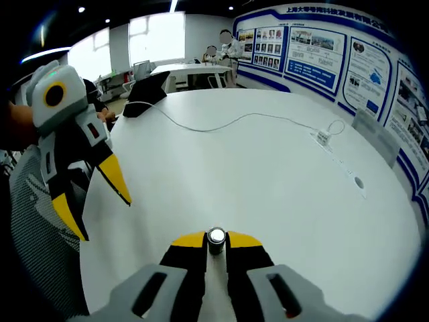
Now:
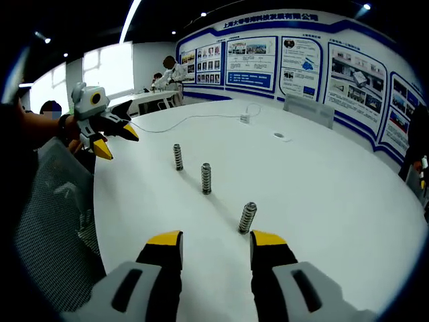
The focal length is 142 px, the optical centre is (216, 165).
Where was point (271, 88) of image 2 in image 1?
[333, 90]
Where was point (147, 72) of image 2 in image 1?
[200, 43]
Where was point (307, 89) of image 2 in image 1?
[370, 104]
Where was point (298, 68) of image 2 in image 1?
[365, 77]
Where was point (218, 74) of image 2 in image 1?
[278, 59]
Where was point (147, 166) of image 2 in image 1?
[157, 220]
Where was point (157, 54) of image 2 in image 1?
[212, 26]
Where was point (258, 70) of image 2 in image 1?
[322, 66]
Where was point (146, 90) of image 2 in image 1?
[197, 61]
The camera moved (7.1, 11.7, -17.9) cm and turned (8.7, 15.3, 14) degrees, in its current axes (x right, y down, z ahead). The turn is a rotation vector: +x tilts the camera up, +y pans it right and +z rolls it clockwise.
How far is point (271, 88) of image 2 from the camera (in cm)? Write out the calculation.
Same point in image 1: (333, 90)
Lens distortion: too large to triangulate
Depth ≈ 199.4 cm
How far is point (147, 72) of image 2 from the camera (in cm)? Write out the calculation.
Same point in image 1: (200, 43)
Lens distortion: too large to triangulate
Depth ≈ 337.7 cm
